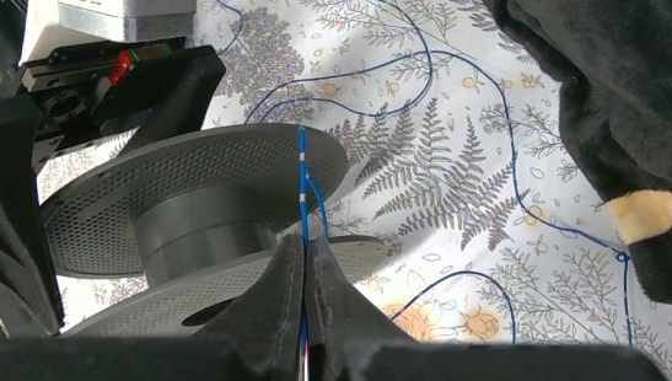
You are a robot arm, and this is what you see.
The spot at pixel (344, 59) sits 43.5 centimeters from the camera.
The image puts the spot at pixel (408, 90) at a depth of 41.2 centimeters.
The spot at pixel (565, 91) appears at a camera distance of 36.5 centimeters.
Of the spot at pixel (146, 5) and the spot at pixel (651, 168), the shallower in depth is the spot at pixel (146, 5).
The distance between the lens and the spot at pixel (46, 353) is 3.3 centimeters.
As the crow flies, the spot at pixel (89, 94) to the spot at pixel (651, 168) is 30.1 centimeters.
